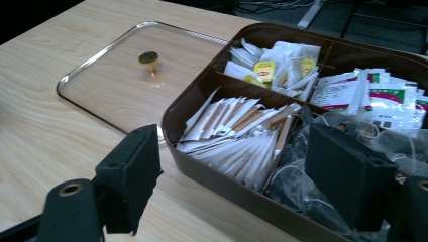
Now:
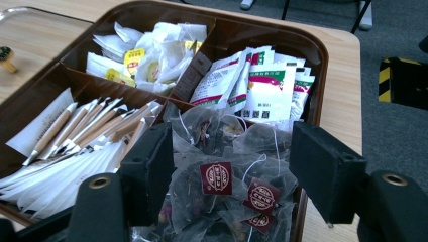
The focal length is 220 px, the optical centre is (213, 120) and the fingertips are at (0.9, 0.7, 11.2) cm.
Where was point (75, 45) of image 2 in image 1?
[221, 55]
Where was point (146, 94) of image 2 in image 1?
[285, 97]
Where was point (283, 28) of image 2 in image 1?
[395, 54]
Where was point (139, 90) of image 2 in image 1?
[278, 94]
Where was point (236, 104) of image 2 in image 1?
[364, 112]
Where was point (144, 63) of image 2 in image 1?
[279, 72]
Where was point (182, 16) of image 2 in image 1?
[297, 37]
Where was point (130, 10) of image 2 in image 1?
[255, 30]
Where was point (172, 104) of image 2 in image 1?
[307, 107]
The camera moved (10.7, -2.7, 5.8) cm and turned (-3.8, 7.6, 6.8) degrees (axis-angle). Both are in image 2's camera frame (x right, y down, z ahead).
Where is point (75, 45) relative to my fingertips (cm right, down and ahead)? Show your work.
In image 1: (221, 55)
Lens distortion: small
Without the rotation = (221, 55) rotated by (3.8, -7.6, -6.8) degrees = (183, 40)
Shift in x = 183 − 75 = 108 px
Pixels from centre = 183 − 213 = -30 px
Depth = (focal length × move right − pixels from centre × move ahead) / shift = (220 × 10.7 − (-30) × 5.8) / 108 = (2354 − (-174)) / 108 = 2528 / 108 = 23.4 cm
Right of the camera ≈ -14.9 cm
Down from the camera ≈ -8.0 cm
From the fingertips = (right, down, depth) − fingertips = (-14.9, -8.0, 23.4) − (0.9, 0.7, 11.2) = (-15.8, -8.7, 12.2) cm
If I closed now, would that point be between the fingertips? no
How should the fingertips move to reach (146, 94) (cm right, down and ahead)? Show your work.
In image 1: (285, 97)
Lens distortion: small
Without the rotation = (285, 97) rotated by (3.8, -7.6, -6.8) degrees = (251, 77)
Shift in x = 251 − 146 = 105 px
Pixels from centre = 251 − 213 = 38 px
Depth = (focal length × move right − pixels from centre × move ahead) / shift = (220 × 10.7 − 38 × 5.8) / 105 = (2354 − 220.4) / 105 = 2133.6 / 105 = 20.3 cm
Right of the camera = (x − centre x) × depth / focal length = (146 − 213) × 20.3 / 220 = -6.2 cm
Down from the camera = (y − centre y) × depth / focal length = (94 − 120) × 20.3 / 220 = -2.4 cm
From the fingertips = (right, down, depth) − fingertips = (-6.2, -2.4, 20.3) − (0.9, 0.7, 11.2) = (-7.1, -3.1, 9.1) cm
If I closed now, would that point be between the fingertips? no
